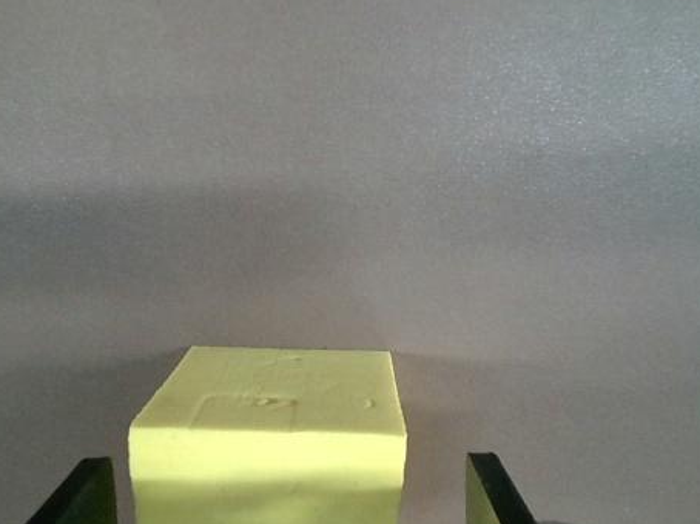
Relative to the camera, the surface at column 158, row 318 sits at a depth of 184 mm.
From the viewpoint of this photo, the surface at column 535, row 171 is 179 mm away.
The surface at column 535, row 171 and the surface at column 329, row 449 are 103 mm apart.
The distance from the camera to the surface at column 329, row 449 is 128 mm.
